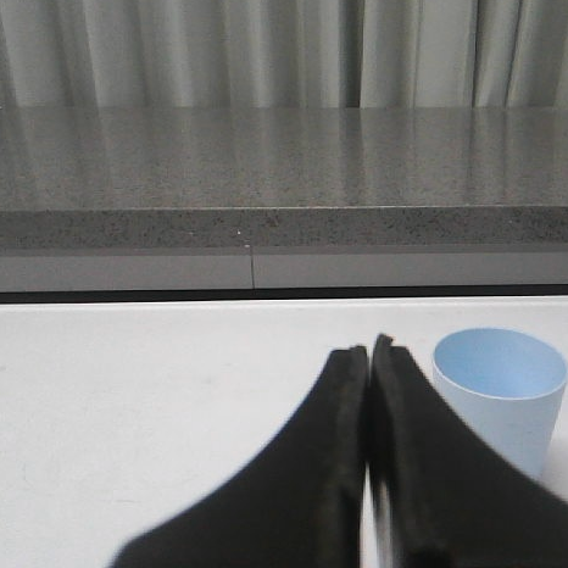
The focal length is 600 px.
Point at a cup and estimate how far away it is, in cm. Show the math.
Pixel: (501, 399)
Endpoints: (433, 378), (557, 413)
Apparent size = sqrt((557 - 433)**2 + (413 - 378)**2) = 129 px
Physical size ~ 6.8 cm
Depth = focal length * physical size / apparent size = 600 * 6.8 / 129 = 31.6 cm
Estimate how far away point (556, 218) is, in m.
0.565
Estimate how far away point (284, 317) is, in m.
0.559
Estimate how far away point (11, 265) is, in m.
0.568
